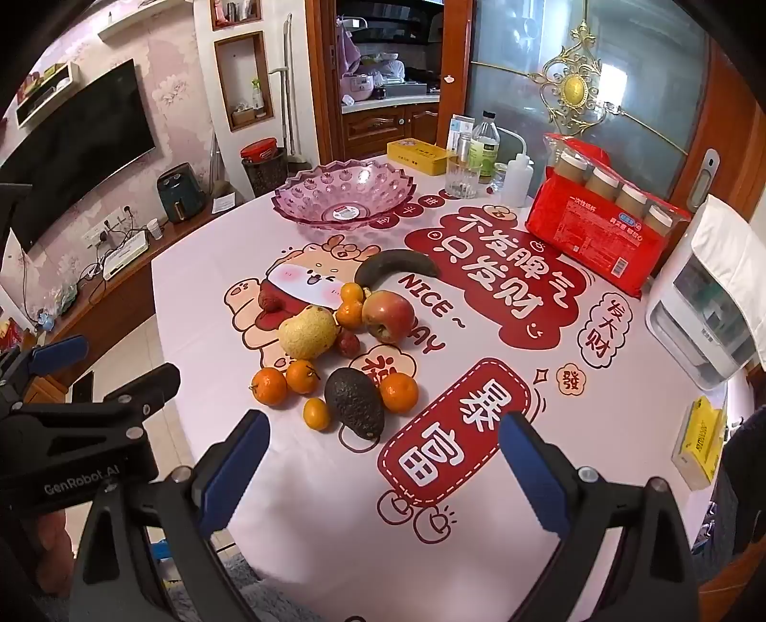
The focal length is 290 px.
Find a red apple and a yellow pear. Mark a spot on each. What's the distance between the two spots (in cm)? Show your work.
Red apple: at (387, 314), depth ≈ 34.2 cm
Yellow pear: at (309, 333), depth ≈ 32.2 cm
Gap in the image plane ≈ 9.0 cm
Depth gap = 34.2 - 32.2 = 2.0 cm
Distance = sqrt(gap in the image plane^2 + depth gap^2) = sqrt(9.0^2 + 2.0^2) = 9.2 cm
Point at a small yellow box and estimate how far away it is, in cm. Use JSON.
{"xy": [426, 158], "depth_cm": 65.5}
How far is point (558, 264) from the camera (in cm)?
48.6
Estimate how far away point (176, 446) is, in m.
0.96
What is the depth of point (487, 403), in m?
0.33
